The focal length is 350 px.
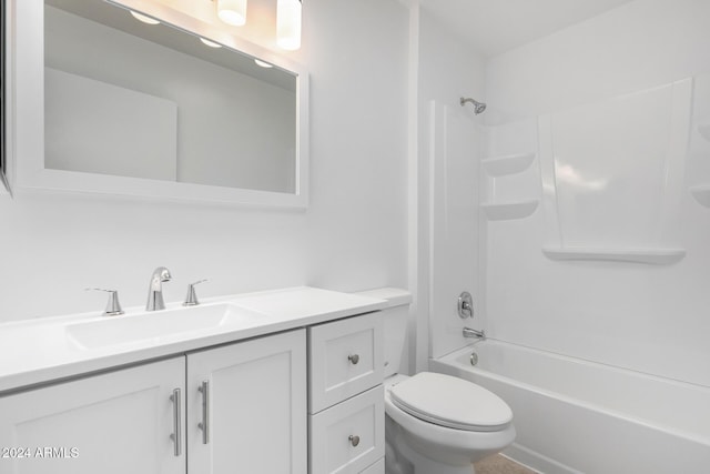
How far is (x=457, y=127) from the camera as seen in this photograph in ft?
7.44

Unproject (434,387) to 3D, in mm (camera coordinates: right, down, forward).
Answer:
(335, 638, 1497)

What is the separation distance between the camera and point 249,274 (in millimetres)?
1361

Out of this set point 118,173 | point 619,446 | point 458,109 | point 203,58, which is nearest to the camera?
point 118,173

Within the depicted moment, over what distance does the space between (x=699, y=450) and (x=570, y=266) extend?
1045 millimetres

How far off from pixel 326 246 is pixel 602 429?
4.79ft

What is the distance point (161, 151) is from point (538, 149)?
2165 mm

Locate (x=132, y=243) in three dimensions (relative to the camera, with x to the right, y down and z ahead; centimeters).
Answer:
(-69, 2, 109)

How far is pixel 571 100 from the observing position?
2.22 metres

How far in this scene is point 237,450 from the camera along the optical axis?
32.9 inches

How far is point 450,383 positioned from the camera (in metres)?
1.54

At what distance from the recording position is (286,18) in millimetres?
1328

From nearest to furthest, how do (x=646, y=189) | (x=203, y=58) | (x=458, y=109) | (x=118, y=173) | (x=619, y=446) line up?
(x=118, y=173) → (x=203, y=58) → (x=619, y=446) → (x=646, y=189) → (x=458, y=109)

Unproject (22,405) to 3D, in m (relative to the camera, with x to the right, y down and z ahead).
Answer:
(-0.54, 0.28, 0.58)

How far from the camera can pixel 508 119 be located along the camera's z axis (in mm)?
2494

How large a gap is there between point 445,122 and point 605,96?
946 millimetres

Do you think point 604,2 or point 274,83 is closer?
point 274,83

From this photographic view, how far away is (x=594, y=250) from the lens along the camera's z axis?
2.06 meters

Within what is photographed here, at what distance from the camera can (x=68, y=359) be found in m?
0.63

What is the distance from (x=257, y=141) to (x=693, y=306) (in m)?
2.24

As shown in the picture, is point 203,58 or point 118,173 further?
point 203,58

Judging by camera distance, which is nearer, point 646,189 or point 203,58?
point 203,58

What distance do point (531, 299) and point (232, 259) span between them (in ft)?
6.34
